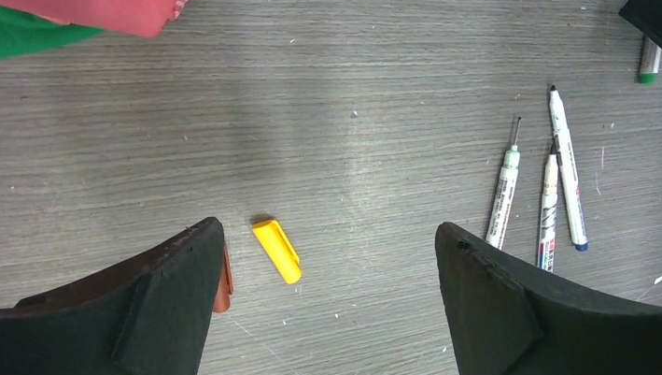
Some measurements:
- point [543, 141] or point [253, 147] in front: point [253, 147]
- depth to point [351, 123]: 239 millimeters
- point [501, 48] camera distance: 257 millimeters
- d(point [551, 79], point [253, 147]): 207 millimeters
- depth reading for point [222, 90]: 214 millimeters
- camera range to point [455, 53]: 248 millimeters
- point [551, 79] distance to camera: 273 millimeters
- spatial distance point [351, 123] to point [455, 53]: 80 millimeters
